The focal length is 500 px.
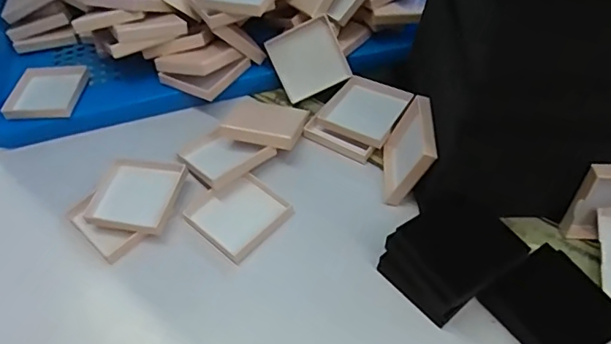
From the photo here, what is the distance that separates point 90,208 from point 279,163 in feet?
0.617

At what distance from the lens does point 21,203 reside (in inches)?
19.93

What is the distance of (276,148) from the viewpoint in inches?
19.57

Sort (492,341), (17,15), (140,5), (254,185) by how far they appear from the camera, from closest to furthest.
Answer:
(492,341)
(254,185)
(140,5)
(17,15)

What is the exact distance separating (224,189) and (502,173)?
25.6cm

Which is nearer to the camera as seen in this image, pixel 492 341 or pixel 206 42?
pixel 492 341

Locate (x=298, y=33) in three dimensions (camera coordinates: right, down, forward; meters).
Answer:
(-0.008, -0.155, 0.559)

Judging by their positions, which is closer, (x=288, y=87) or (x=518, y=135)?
(x=518, y=135)

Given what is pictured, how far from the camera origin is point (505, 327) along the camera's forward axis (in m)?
0.396

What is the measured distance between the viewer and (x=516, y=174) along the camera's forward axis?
420 millimetres

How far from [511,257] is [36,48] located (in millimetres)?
603

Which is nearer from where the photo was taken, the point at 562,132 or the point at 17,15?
the point at 562,132

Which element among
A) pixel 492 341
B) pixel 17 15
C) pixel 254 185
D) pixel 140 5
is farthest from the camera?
pixel 17 15

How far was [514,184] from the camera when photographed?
0.423m

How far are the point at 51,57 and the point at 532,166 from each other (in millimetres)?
577

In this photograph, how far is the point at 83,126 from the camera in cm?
56.1

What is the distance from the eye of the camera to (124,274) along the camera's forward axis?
45.8cm

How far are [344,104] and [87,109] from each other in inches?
11.40

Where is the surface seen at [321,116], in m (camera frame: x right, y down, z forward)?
(0.017, -0.061, 0.544)

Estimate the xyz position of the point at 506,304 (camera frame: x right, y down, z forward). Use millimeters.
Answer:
(161, 106, 402)

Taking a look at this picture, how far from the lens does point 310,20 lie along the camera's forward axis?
1.804 feet

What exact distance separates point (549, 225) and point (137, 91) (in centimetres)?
46.0

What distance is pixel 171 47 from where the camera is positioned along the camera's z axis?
1.832 feet
